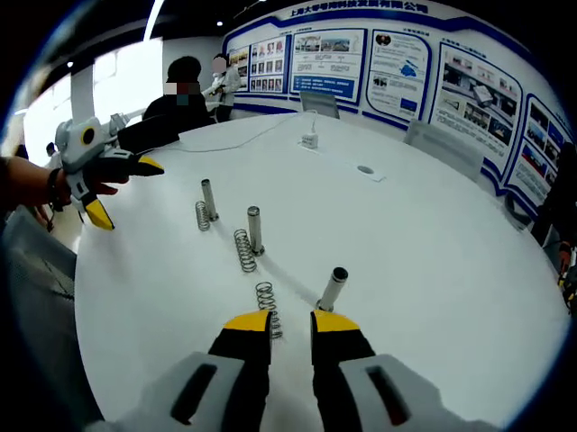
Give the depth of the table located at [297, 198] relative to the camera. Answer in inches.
11.5 inches.
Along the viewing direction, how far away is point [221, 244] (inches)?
8.3 inches.
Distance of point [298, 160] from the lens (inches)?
16.0 inches.
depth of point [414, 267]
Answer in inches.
7.8 inches.
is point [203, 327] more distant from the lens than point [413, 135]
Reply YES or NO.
NO.
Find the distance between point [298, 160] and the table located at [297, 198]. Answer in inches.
6.0 inches.
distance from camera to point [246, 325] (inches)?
3.5 inches.
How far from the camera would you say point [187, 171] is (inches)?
13.9 inches.
